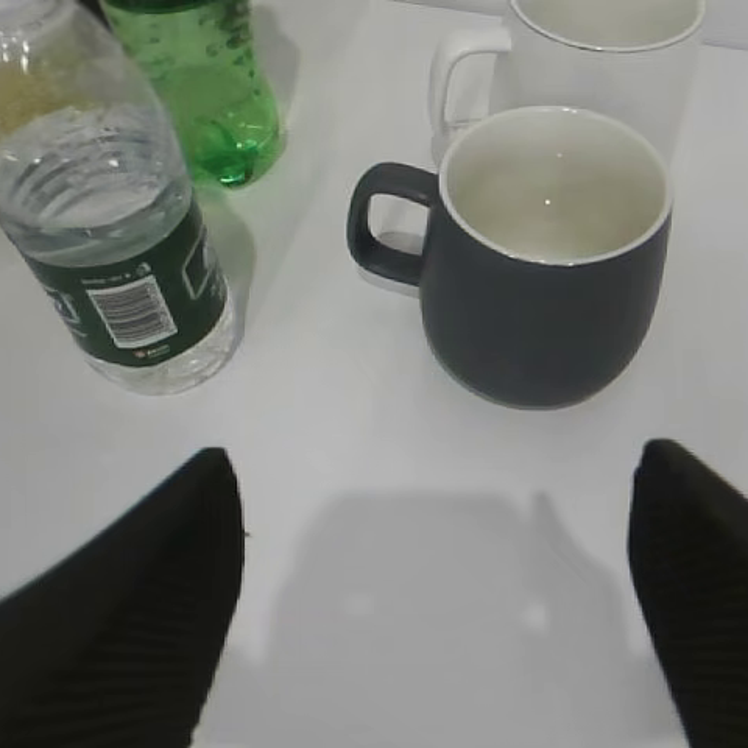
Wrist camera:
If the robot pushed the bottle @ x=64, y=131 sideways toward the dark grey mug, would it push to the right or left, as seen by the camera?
right

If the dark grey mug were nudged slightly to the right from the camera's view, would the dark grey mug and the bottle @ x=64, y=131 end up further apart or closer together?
further apart

